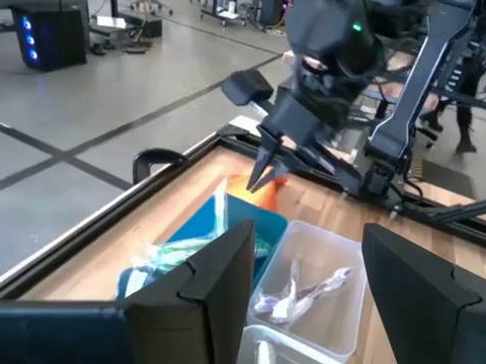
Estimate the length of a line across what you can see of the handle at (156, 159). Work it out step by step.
Physical size ≈ 9.0 cm
Endpoints: (132, 170), (176, 151)
Size in pixels = √((176 − 132)² + (170 − 151)²) = 48 px
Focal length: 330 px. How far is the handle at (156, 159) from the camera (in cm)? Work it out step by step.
Depth = focal length × physical size ÷ size in pixels = 330 × 9.0 ÷ 48 = 61.9 cm
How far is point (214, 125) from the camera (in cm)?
271.7
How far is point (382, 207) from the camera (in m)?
0.684
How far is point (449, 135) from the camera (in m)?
3.479
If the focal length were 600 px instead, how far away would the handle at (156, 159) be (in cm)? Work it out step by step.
Depth = focal length × physical size ÷ size in pixels = 600 × 9.0 ÷ 48 = 112.5 cm
